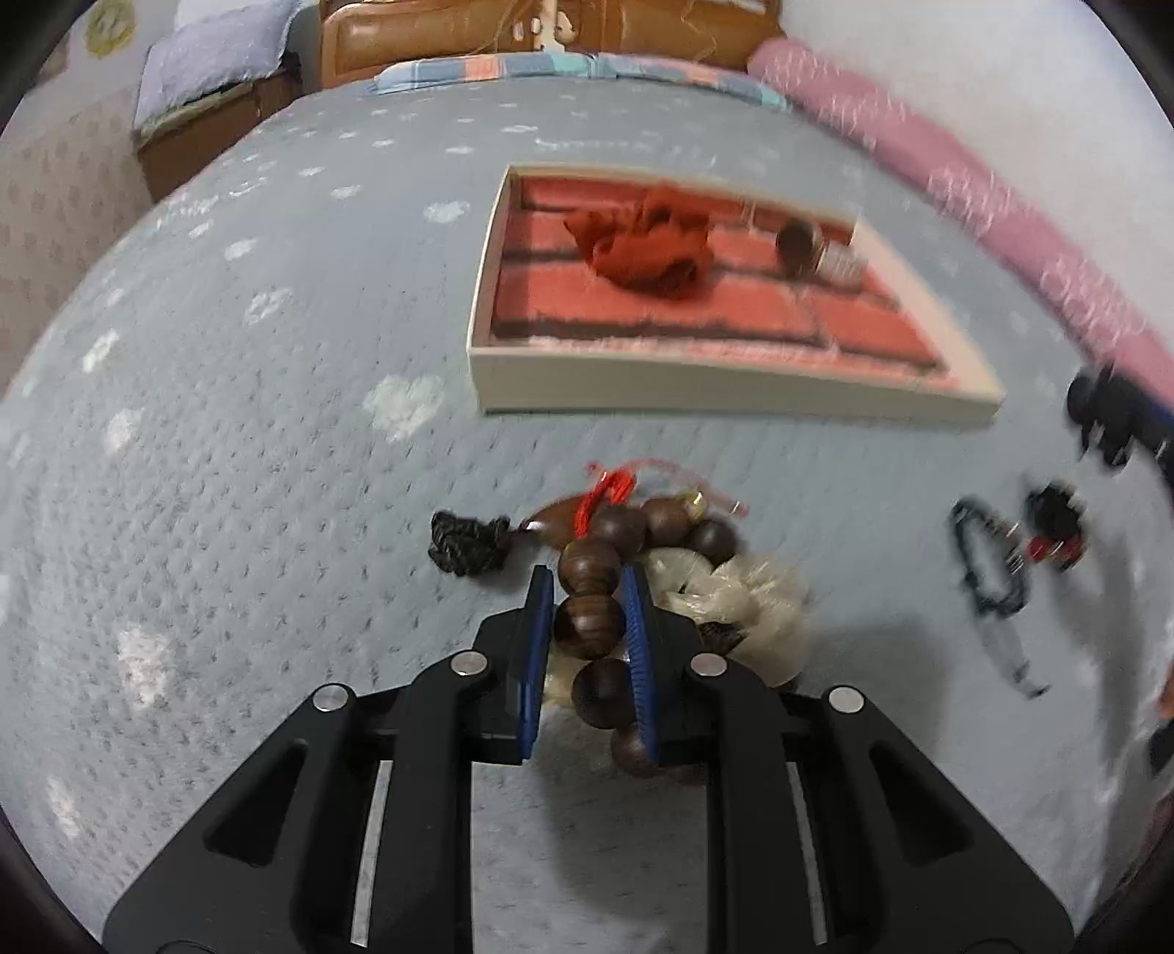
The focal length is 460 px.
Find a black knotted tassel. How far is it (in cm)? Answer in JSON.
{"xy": [466, 539], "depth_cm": 13.8}
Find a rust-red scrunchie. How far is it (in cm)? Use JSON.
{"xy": [646, 250], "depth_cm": 22.5}
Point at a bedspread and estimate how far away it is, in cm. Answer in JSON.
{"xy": [219, 514], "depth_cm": 15.0}
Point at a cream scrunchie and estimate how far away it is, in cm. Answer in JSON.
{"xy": [726, 595], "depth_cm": 12.5}
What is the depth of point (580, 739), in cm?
12.5
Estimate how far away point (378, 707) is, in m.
0.068
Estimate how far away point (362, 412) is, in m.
0.189
